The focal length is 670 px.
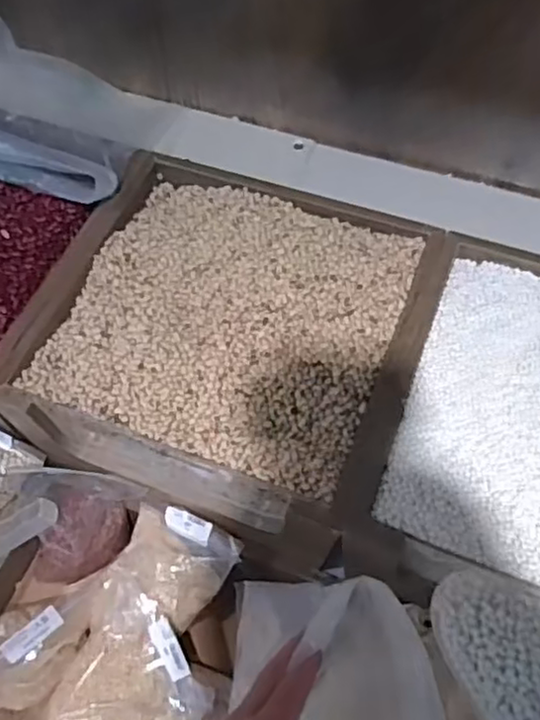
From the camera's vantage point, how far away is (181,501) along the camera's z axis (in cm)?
67.9

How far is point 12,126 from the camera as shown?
0.753 m

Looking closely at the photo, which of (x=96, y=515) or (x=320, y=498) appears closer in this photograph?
(x=320, y=498)

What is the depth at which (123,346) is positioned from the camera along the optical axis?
2.078 ft

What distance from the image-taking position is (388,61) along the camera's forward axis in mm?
737

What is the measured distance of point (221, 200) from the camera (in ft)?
2.404

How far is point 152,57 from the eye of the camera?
0.825 metres

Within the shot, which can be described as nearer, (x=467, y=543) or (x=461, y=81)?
(x=467, y=543)

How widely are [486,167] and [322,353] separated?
32.7 cm

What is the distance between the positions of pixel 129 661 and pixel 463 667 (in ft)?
1.238

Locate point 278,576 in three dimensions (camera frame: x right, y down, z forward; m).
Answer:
(0.009, 0.235, 0.728)

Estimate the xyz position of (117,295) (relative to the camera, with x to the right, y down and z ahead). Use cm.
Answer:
(-15.2, -6.4, 66.7)

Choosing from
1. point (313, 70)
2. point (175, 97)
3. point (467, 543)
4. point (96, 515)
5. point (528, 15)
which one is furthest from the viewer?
point (175, 97)

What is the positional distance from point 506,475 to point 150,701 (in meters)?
0.394

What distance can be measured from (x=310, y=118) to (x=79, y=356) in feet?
1.368

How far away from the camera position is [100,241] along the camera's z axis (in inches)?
27.93

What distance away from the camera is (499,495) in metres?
0.569

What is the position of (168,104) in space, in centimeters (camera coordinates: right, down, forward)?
(-13.3, -33.3, 88.0)

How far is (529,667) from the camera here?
0.373 metres

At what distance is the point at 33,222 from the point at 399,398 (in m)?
0.430

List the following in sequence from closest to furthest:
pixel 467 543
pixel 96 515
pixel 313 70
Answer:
pixel 467 543
pixel 96 515
pixel 313 70

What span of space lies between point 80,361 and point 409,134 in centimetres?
45.9
